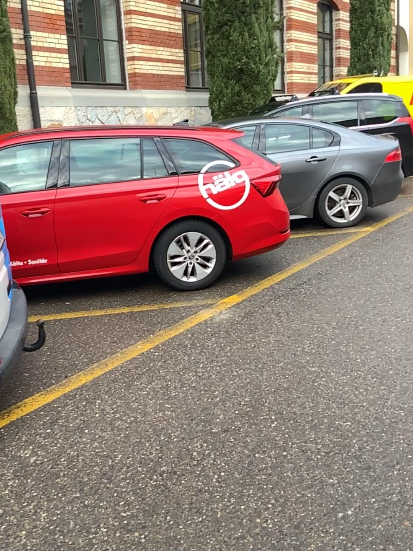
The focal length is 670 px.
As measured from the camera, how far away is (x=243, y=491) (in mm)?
2760

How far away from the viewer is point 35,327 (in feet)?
16.2

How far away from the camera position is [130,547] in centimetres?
243

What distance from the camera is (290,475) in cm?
286

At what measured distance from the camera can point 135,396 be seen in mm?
3724

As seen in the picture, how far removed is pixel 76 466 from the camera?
3.02 meters

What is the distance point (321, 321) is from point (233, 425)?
5.72ft

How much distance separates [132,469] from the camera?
297 cm

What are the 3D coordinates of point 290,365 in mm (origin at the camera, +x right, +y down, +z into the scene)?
(511, 550, 4096)

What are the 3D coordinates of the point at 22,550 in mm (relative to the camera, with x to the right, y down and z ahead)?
(-678, 1018, 2445)

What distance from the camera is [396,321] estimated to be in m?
4.77

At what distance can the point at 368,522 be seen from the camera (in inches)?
99.2

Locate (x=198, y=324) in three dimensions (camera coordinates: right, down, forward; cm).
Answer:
(-6, 36, 491)
